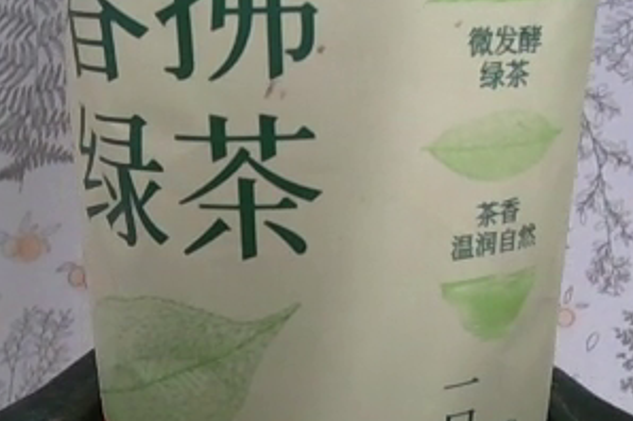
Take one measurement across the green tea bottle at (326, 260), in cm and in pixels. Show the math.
True size ≈ 5.1 cm
Endpoints: (86, 260), (561, 260)
Size in the image = 561 - 86 = 475 px
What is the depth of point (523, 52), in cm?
7.6
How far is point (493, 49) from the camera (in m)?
0.074
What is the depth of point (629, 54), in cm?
36.7
